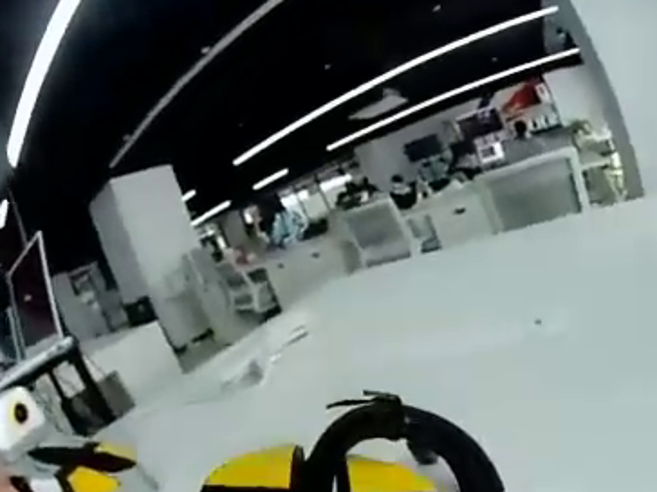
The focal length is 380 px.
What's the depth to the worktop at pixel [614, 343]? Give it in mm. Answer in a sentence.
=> The estimated depth of the worktop at pixel [614, 343] from the camera is 285 mm.
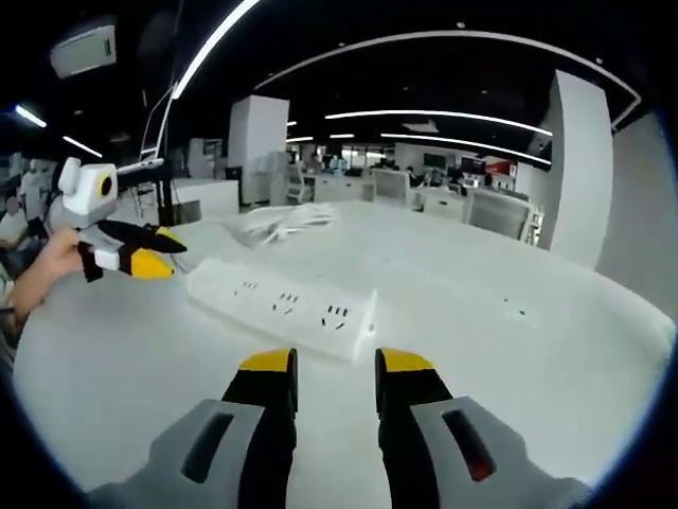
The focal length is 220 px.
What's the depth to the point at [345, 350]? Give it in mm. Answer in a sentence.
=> The estimated depth of the point at [345, 350] from the camera is 170 mm.
